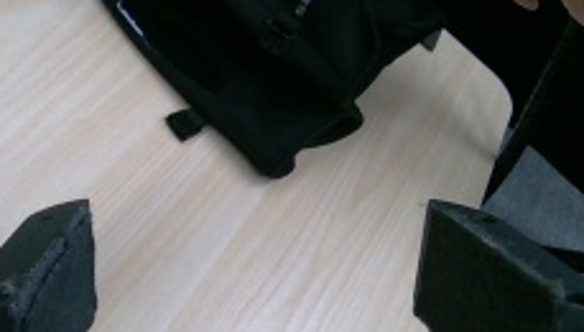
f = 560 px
(1) How far from the camera would you say the gloves at x=269, y=14 is?
Solution: 24.3 centimeters
(2) Report the depth value at the point at x=294, y=220.
Solution: 25.7 centimeters
(3) Range to the point at x=539, y=223?
Solution: 148.6 centimeters
(4) How far off is the point at x=151, y=31 from whoever took this picture?
Solution: 26.0 centimeters
(5) Say the depth of the point at x=105, y=233.
Solution: 20.2 centimeters
(6) Would you say the point at x=14, y=254 sits under 20 centimeters away from the camera?
Solution: yes
(7) Depth of the point at x=164, y=103 from the viewer?
Solution: 25.0 centimeters
